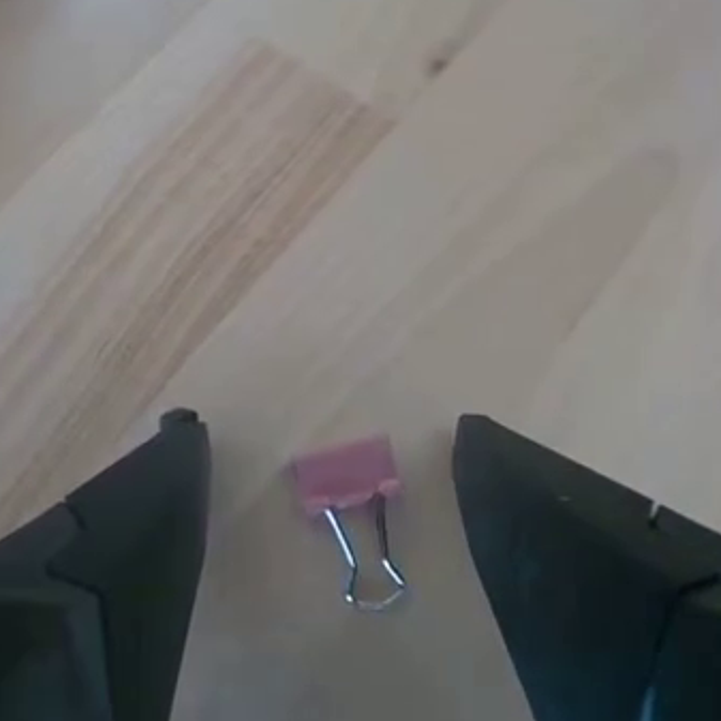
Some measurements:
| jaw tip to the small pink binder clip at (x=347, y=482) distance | 0.2 centimeters |
